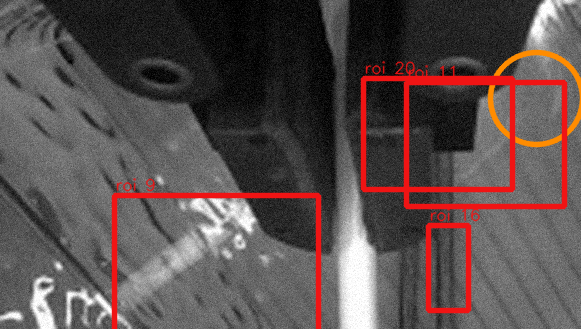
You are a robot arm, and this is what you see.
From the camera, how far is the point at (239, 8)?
8.1 cm
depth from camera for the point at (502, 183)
25.3 cm
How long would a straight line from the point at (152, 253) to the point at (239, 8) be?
16.2 cm
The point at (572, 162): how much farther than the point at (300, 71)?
16.4 cm
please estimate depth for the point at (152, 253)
23.3 cm
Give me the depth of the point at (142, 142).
26.3 cm
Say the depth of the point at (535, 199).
25.3 cm
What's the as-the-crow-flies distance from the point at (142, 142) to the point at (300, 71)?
18.6 cm
